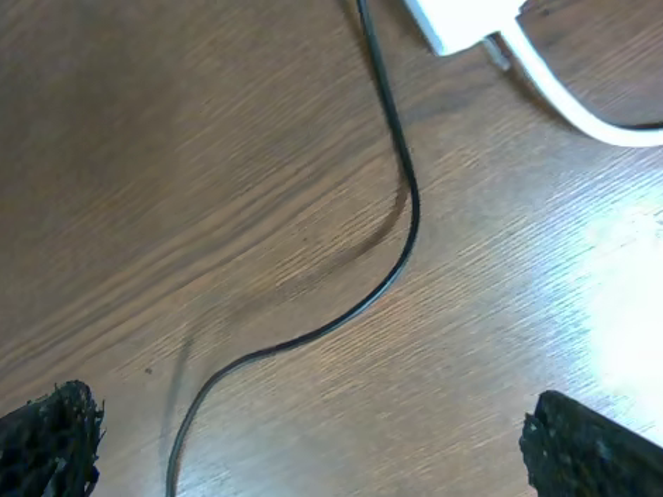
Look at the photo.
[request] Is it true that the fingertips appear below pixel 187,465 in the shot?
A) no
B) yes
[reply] A
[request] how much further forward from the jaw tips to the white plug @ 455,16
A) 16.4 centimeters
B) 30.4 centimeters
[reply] A
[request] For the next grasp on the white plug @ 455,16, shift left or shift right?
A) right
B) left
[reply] A
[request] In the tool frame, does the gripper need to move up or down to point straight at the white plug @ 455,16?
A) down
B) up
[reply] B
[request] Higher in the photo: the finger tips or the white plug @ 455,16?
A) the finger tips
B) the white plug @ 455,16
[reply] B
